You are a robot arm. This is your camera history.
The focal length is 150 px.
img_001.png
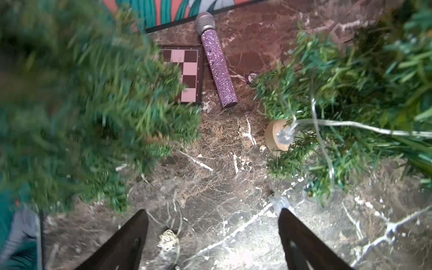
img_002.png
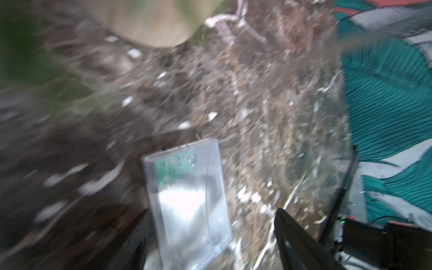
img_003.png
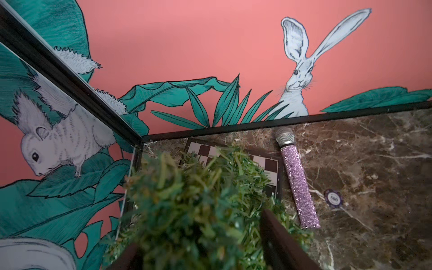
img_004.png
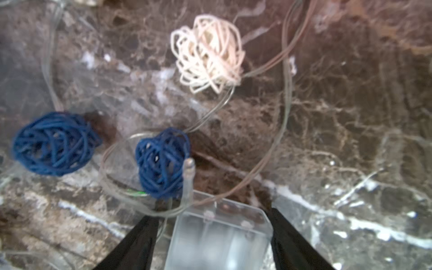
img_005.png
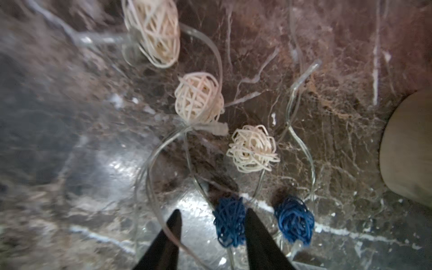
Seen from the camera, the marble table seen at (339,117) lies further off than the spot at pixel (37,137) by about 2 inches.
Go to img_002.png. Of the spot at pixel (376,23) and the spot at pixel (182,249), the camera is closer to the spot at pixel (182,249).
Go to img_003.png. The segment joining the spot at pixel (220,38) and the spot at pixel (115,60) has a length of 9 inches.
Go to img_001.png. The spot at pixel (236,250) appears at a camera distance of 12 inches.
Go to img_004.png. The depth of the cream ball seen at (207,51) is 3 inches.
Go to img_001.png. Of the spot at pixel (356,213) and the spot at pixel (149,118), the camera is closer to the spot at pixel (149,118).
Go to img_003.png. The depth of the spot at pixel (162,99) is 16 inches.
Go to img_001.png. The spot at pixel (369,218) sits 12 inches from the camera.
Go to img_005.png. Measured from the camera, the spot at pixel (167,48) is 3 inches away.
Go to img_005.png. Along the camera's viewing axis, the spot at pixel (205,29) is 4 inches out.
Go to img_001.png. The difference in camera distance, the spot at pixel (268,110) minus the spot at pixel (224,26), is -10 inches.
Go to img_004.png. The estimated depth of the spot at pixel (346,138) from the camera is 4 inches.
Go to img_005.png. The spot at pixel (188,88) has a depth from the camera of 4 inches.
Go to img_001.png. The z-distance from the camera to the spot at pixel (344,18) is 17 inches.
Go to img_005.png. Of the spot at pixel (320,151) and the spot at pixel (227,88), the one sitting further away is the spot at pixel (320,151).
